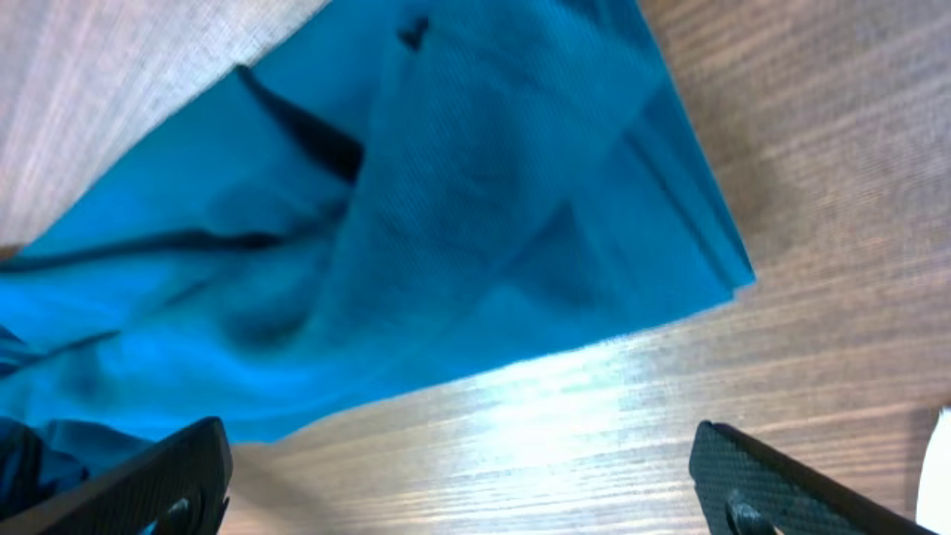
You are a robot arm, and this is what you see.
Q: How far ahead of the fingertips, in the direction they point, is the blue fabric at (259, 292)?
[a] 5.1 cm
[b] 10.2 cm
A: [b]
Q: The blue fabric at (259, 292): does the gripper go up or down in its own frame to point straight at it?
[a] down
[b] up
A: [a]
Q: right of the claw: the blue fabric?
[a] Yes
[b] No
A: [b]
